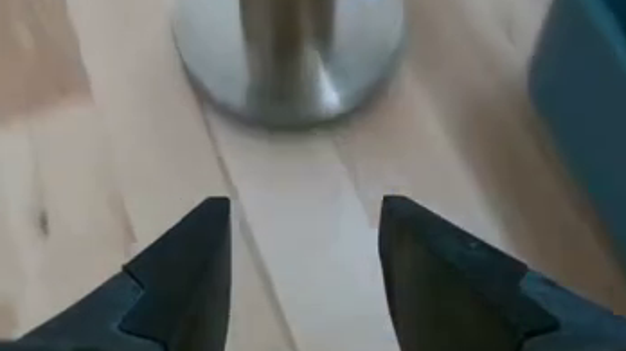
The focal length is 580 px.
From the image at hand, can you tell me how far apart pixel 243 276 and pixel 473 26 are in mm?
147

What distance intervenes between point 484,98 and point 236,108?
10.4 centimetres

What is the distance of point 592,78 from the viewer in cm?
18.6

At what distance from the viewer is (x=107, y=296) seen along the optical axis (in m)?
0.07

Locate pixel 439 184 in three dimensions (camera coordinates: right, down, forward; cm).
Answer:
(4.9, 0.3, 23.7)

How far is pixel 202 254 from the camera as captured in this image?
7.9cm

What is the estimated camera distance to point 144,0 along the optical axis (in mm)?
263

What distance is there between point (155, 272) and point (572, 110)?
177 millimetres

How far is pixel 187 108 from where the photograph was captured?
245 mm

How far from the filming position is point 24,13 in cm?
26.0

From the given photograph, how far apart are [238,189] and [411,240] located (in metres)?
0.15

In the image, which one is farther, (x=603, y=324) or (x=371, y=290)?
(x=371, y=290)

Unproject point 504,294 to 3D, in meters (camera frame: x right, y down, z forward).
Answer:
(0.022, 0.014, 0.072)

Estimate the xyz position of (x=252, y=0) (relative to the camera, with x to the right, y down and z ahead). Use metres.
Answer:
(-0.022, -0.064, 0.209)

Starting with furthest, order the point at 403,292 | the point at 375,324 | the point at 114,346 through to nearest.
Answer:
the point at 375,324
the point at 403,292
the point at 114,346

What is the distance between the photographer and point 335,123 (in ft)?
0.80

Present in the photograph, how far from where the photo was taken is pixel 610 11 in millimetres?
244

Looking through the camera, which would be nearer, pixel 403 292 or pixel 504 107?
pixel 403 292

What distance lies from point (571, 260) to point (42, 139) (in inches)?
8.48

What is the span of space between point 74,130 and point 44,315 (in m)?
0.08

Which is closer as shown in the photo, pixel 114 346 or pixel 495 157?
pixel 114 346

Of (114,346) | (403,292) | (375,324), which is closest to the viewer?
(114,346)

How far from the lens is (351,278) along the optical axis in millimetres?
224
